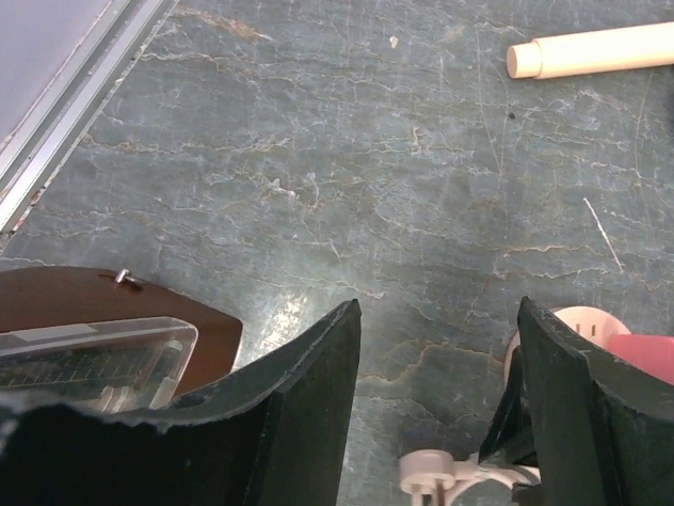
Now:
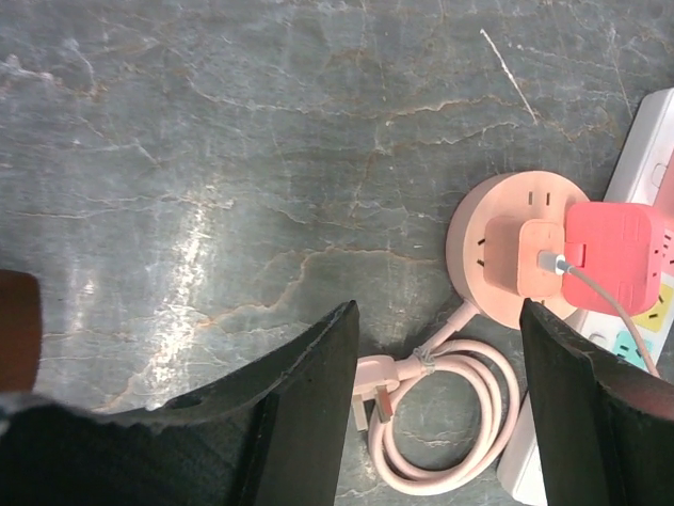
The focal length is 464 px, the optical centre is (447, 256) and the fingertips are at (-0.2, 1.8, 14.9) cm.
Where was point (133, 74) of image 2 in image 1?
[341, 198]
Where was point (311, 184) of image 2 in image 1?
[441, 291]
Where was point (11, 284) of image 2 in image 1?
[226, 324]
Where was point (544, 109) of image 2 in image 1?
[629, 262]
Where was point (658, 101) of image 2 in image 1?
out of view
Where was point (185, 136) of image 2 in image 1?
[362, 242]
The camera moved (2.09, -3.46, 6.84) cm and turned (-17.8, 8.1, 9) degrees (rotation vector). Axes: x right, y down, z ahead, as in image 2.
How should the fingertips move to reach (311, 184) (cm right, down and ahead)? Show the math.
Match in image 1: (441, 291)
Lens distortion: small
Without the rotation = (441, 291) rotated by (17.8, -8.1, -9) degrees = (368, 151)
Parallax in x = 368 - 311 = 57 px
Pixels from centre = 368 - 447 = -79 px
Depth = (focal length × move right - pixels from centre × move ahead) / parallax = (464 × 2.09 - (-79) × 6.84) / 57 = (969.76 - (-540.36)) / 57 = 1510.12 / 57 = 26.5 cm
Right of the camera = (x - centre x) × depth / focal length = (311 - 447) × 26.5 / 464 = -7.8 cm
Down from the camera = (y - centre y) × depth / focal length = (184 - 256) × 26.5 / 464 = -4.1 cm
Offset = (right, down, depth) - fingertips = (-7.8, -4.1, 26.5) - (-0.2, 1.8, 14.9) = (-7.6, -5.9, 11.6) cm
Would closing now pinch that exact spot? no
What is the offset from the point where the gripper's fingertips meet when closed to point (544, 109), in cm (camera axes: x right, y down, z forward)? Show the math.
Match in image 1: (629, 262)
Lens distortion: small
Without the rotation = (629, 262) rotated by (17.8, -8.1, -9) degrees = (551, 93)
Parallax in y = 93 - 109 = -16 px
Pixels from centre = 93 - 256 = -163 px
Depth = (focal length × move down - pixels from centre × move ahead) / parallax = (464 × (-3.46) - (-163) × 6.84) / (-16) = (-1605.44 - (-1114.92)) / (-16) = -490.52 / (-16) = 30.7 cm
Right of the camera = (x - centre x) × depth / focal length = (544 - 447) × 30.7 / 464 = 6.4 cm
Down from the camera = (y - centre y) × depth / focal length = (109 - 256) × 30.7 / 464 = -9.7 cm
Offset = (right, down, depth) - fingertips = (6.4, -9.7, 30.7) - (-0.2, 1.8, 14.9) = (6.6, -11.5, 15.8) cm
Would closing now pinch that exact spot? no
